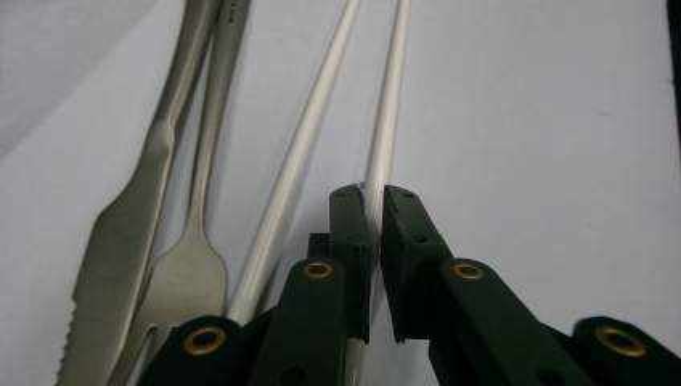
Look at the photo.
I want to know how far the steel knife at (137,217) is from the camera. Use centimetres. I'd estimate 10.8 cm.
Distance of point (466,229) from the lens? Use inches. 4.6 in, roughly.
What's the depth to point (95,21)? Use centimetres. 14.9 cm from the camera.
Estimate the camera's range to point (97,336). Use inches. The camera is 3.6 in from point (97,336).
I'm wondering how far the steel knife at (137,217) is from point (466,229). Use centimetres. Roughly 10.6 cm.
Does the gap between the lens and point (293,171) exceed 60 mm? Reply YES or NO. YES
